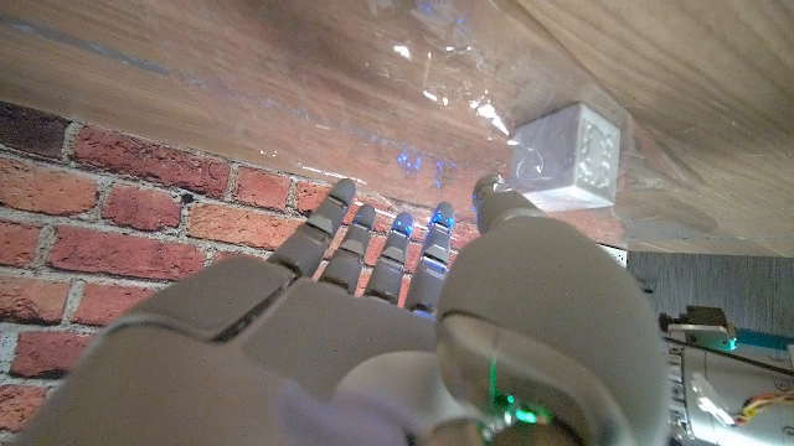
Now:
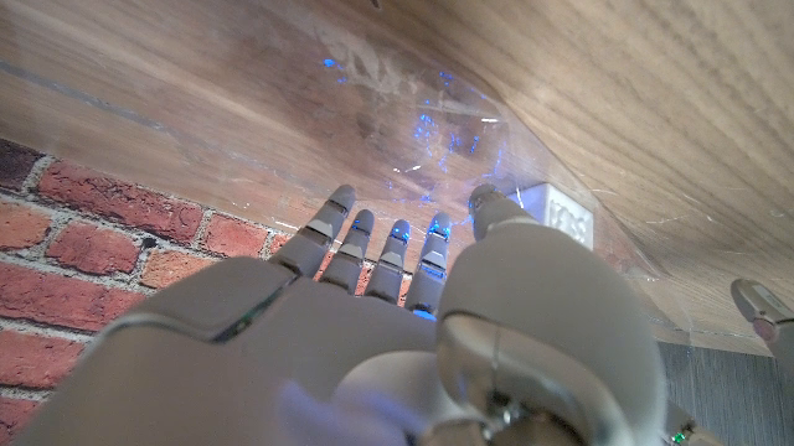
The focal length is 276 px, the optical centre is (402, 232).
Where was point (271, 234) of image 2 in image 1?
[294, 181]
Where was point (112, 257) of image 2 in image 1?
[158, 214]
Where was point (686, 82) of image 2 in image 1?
out of view
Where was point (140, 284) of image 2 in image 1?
[188, 236]
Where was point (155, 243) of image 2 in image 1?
[193, 198]
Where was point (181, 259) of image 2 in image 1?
[219, 211]
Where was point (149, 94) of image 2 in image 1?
[191, 50]
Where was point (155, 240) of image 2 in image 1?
[192, 196]
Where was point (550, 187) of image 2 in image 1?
[582, 106]
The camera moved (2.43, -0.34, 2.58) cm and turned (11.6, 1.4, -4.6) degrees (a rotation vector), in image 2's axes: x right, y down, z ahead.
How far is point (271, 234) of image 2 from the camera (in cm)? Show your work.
In image 1: (294, 181)
Lens distortion: small
Without the rotation = (294, 181) rotated by (-11.6, -1.4, 4.6) degrees = (291, 229)
Parallax in x = 291 − 271 = 20 px
Pixels from centre = 291 − 402 = -111 px
Depth = (focal length × move right − pixels from centre × move ahead) / parallax = (276 × 2.43 − (-111) × 2.58) / 20 = (670.68 − (-286.38)) / 20 = 957.06 / 20 = 47.9 cm
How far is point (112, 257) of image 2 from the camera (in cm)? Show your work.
In image 1: (158, 214)
Lens distortion: small
Without the rotation = (158, 214) rotated by (-11.6, -1.4, 4.6) degrees = (146, 250)
Parallax in x = 146 − 112 = 34 px
Pixels from centre = 146 − 402 = -256 px
Depth = (focal length × move right − pixels from centre × move ahead) / parallax = (276 × 2.43 − (-256) × 2.58) / 34 = (670.68 − (-660.48)) / 34 = 1331.16 / 34 = 39.2 cm
